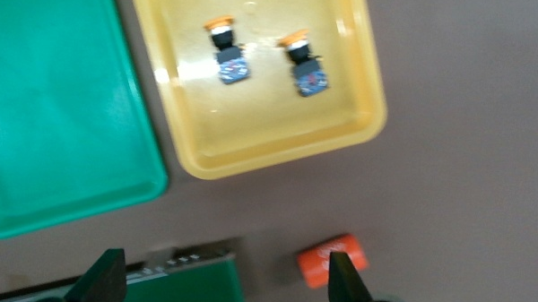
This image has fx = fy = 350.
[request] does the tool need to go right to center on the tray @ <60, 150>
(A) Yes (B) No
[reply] B
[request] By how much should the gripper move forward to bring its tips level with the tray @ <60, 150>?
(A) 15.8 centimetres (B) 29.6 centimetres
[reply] B
